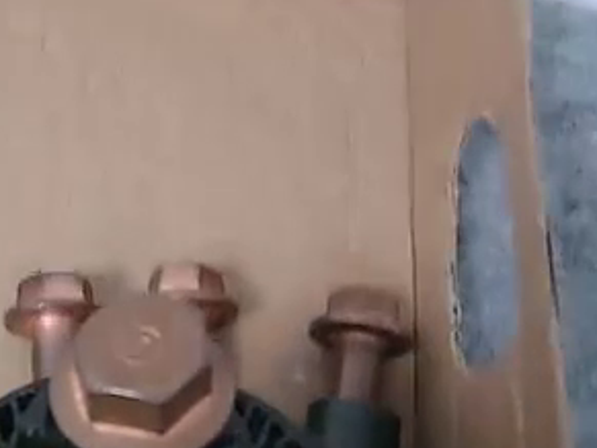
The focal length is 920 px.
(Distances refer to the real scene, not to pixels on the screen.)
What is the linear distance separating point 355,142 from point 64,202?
0.073 m

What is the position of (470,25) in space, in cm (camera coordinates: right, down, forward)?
(3.6, -4.1, 20.0)

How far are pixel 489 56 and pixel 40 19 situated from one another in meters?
0.118

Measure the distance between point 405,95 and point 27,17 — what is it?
0.100 meters

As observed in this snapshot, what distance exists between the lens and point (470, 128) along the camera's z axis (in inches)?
7.63

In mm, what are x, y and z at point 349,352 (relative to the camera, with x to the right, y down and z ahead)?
(10, 26, 191)

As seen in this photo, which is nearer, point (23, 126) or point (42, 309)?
point (42, 309)

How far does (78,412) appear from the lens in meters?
0.110

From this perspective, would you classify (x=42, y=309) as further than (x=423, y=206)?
No

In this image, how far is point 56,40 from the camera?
0.236 m

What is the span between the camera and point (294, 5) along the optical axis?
0.814 feet

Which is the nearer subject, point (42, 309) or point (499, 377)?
point (499, 377)

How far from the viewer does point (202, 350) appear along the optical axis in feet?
0.367

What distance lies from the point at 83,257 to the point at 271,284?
0.144ft

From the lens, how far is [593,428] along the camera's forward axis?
8.16 inches

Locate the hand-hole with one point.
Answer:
[485, 241]

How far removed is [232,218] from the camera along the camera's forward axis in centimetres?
21.8

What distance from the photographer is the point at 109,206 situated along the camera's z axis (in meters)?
0.216
